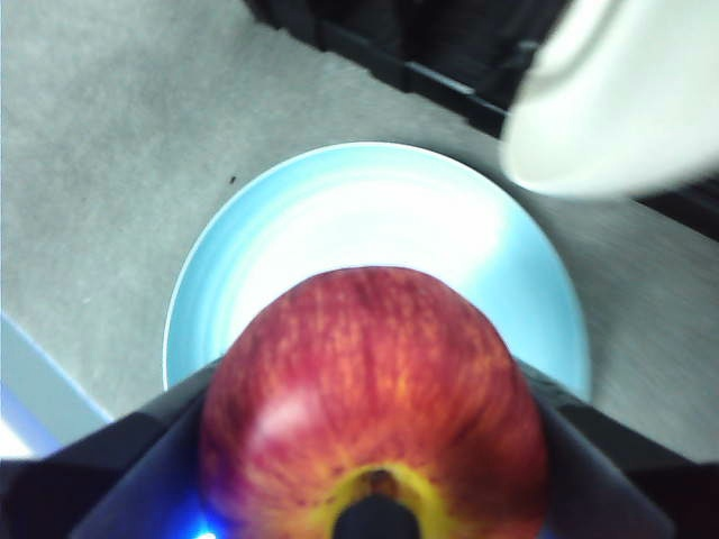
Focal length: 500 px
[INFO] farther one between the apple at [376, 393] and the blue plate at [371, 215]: The blue plate
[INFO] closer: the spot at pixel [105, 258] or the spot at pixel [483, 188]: The spot at pixel [483, 188]
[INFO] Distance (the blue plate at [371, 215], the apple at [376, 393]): 192 mm
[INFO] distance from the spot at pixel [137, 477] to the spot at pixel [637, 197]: 236 mm
